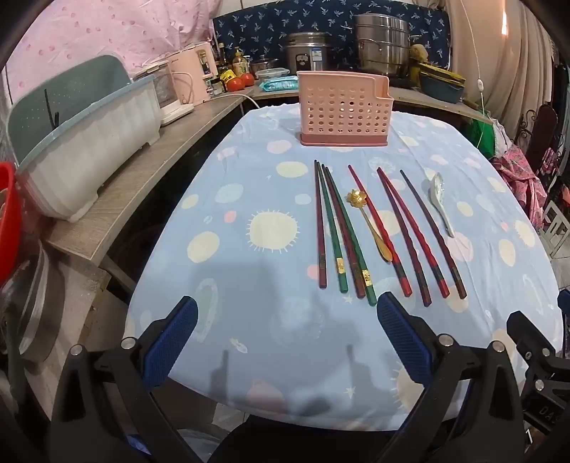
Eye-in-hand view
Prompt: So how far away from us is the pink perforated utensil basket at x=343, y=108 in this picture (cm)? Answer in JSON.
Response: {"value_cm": 34.5}

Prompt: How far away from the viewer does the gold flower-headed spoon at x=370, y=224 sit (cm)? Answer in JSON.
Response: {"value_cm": 26.4}

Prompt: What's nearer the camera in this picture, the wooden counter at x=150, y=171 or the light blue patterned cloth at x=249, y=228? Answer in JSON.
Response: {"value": "light blue patterned cloth"}

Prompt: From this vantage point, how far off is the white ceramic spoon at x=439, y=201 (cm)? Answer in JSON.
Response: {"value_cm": 27.6}

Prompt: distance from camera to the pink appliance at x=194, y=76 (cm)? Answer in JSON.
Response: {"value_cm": 60.6}

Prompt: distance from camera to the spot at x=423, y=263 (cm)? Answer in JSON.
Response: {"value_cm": 21.6}

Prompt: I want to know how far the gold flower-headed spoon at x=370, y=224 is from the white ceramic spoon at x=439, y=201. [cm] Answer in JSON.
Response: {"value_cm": 13.7}

